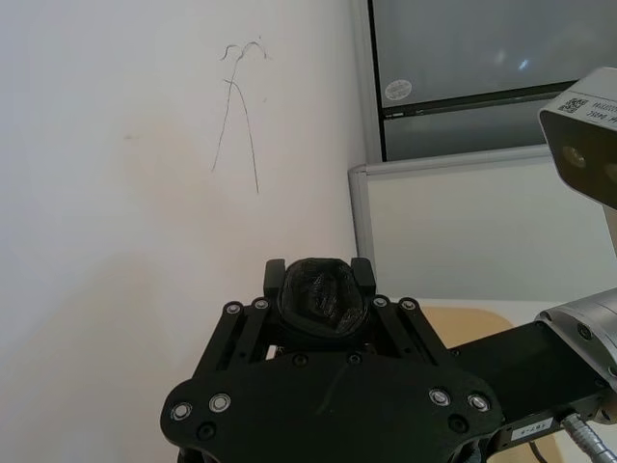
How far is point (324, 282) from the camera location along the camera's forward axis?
0.529 ft

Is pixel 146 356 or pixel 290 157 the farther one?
pixel 290 157

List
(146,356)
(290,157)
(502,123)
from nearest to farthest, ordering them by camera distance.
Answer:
(146,356) → (290,157) → (502,123)

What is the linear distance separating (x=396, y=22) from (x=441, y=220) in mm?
652

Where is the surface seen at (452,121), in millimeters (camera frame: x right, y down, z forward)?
(474, -365, 1234)

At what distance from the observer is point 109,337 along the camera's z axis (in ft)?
0.683

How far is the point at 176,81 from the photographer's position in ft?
0.860

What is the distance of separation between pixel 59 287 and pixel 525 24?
52.75 inches

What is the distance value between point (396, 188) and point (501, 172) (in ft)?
0.796

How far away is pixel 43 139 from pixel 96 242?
0.057 meters

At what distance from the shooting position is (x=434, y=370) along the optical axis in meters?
0.115

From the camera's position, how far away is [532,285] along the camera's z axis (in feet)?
3.077

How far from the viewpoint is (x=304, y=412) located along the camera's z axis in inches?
4.05

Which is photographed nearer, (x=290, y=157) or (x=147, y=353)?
(x=147, y=353)

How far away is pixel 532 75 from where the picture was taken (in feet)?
3.741

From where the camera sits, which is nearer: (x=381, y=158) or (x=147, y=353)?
(x=147, y=353)

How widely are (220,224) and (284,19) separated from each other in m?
0.312

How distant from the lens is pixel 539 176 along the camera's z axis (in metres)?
0.866

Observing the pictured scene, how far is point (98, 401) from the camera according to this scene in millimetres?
200

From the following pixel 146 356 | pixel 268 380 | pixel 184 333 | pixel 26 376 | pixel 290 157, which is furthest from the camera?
pixel 290 157

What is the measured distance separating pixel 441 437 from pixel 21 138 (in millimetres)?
189

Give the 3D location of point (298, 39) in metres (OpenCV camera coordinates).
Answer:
(-0.013, -0.279, 0.544)

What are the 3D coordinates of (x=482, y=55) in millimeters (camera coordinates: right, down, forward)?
(531, -539, 1142)
